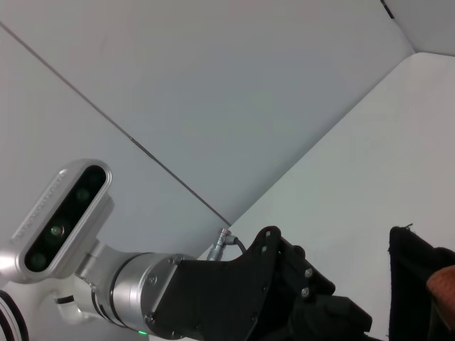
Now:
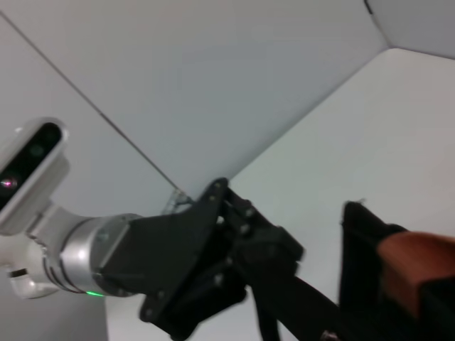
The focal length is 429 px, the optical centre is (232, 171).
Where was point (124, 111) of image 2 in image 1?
[154, 136]
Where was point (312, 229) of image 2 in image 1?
[350, 244]
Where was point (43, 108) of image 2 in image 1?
[77, 139]
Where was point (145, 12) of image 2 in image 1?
[169, 39]
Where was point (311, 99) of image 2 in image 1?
[338, 109]
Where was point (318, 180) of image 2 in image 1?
[352, 192]
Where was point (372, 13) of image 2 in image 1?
[393, 17]
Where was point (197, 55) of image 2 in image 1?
[221, 76]
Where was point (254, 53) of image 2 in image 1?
[277, 69]
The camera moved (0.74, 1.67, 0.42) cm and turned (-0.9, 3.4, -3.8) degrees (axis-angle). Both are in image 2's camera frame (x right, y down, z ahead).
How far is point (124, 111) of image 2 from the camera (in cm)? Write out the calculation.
Match in image 1: (154, 136)
Lens distortion: small
Corrected for the turn = (154, 136) rotated by (0.9, -3.4, 3.8) degrees = (130, 123)
Disparity in y = 123 - 111 = 12 px
Pixels from centre = 123 - 171 = -48 px
Depth = (focal length * move down - pixels from centre * move ahead) / disparity = (429 * 1.67 - (-48) * 0.42) / 12 = (716.43 - (-20.16)) / 12 = 736.59 / 12 = 61.4 cm
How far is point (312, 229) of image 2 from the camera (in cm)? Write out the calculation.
Match in image 1: (350, 244)
Lens distortion: small
Corrected for the turn = (350, 244) rotated by (0.9, -3.4, 3.8) degrees = (318, 243)
Disparity in y = 243 - 229 = 14 px
Pixels from centre = 243 - 171 = 72 px
Depth = (focal length * move down - pixels from centre * move ahead) / disparity = (429 * 1.67 - 72 * 0.42) / 14 = (716.43 - 30.24) / 14 = 686.19 / 14 = 49.0 cm
